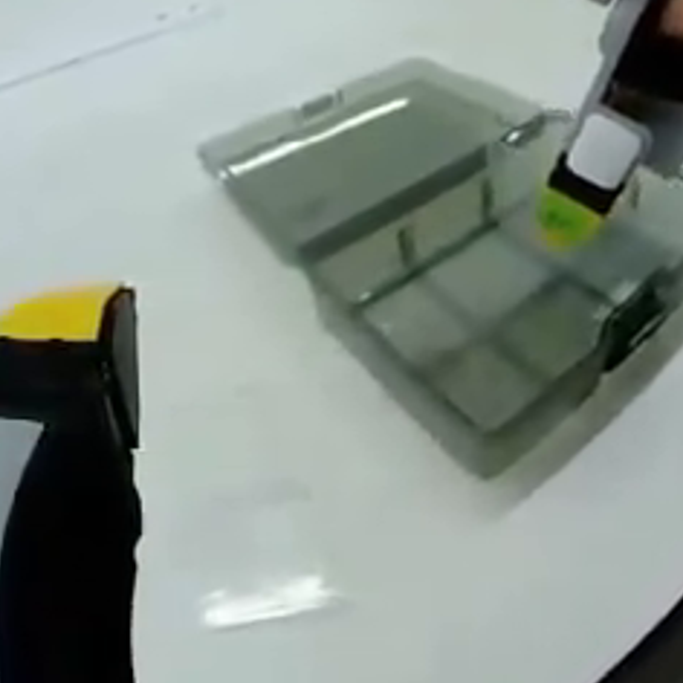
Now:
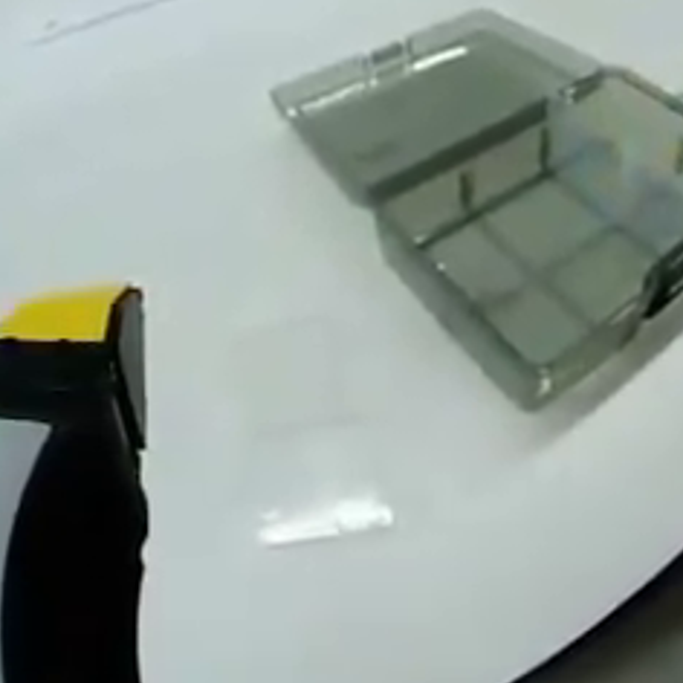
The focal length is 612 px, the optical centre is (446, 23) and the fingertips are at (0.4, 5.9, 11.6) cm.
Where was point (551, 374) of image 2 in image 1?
[505, 438]
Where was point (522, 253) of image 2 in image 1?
[468, 310]
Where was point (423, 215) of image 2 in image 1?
[361, 274]
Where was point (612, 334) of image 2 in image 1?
[568, 391]
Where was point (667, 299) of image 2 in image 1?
[626, 350]
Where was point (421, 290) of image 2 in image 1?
[361, 354]
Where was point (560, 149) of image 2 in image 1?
[502, 198]
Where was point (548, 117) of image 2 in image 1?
[488, 165]
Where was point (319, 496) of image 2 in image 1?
[265, 575]
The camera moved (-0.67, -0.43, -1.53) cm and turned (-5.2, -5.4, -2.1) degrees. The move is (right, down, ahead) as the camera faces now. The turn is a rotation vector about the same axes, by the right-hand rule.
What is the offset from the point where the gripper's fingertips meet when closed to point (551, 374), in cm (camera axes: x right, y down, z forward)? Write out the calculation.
Same point in image 1: (505, 438)
Lens distortion: too large to triangulate
Depth by eye ≈ 18.3 cm
Right of the camera ≈ 3.6 cm
Down from the camera ≈ 12.1 cm
From the fingertips = (right, down, depth) − fingertips = (3.6, 12.1, 18.3) − (0.4, 5.9, 11.6) = (3.2, 6.2, 6.7) cm
Between the fingers? no
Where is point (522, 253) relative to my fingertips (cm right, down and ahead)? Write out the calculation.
Same point in image 1: (468, 310)
Lens distortion: too large to triangulate
Depth by eye ≈ 27.3 cm
Right of the camera ≈ 3.6 cm
Down from the camera ≈ 10.9 cm
From the fingertips = (right, down, depth) − fingertips = (3.6, 10.9, 27.3) − (0.4, 5.9, 11.6) = (3.2, 5.0, 15.7) cm
Between the fingers? no
